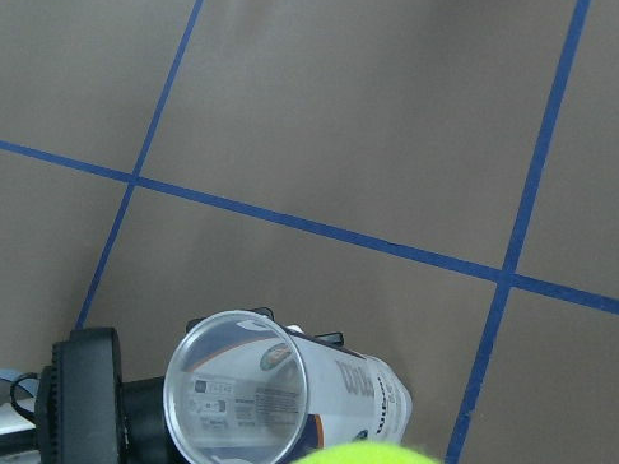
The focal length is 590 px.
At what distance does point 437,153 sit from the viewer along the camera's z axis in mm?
487

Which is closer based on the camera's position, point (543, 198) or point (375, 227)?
point (543, 198)

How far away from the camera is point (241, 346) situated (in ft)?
1.040

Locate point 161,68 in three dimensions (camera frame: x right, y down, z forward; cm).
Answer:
(-16.5, -18.2, 65.9)

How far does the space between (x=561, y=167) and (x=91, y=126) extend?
1.678 feet

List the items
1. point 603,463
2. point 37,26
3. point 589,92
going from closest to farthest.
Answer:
point 603,463, point 589,92, point 37,26

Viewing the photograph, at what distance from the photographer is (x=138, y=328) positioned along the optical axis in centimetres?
58.1

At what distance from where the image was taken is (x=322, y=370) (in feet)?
0.936

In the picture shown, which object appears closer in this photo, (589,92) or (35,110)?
(589,92)

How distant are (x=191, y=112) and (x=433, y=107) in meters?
0.261

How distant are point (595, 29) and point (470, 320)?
244 mm

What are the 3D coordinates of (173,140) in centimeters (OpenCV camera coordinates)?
(-14.3, -9.6, 62.3)

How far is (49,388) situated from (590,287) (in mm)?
351

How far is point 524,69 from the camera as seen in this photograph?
1.549ft

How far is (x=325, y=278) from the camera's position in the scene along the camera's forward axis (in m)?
0.503

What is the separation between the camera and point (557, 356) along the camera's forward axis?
0.407 meters

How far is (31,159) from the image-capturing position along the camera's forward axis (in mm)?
721

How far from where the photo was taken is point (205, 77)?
62.5cm

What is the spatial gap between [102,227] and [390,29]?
36.1 centimetres

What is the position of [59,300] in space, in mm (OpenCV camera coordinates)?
(-271, 74, 638)

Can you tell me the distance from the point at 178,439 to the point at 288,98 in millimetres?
367

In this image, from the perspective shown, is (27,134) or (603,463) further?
(27,134)

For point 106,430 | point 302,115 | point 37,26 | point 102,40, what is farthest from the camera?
point 37,26
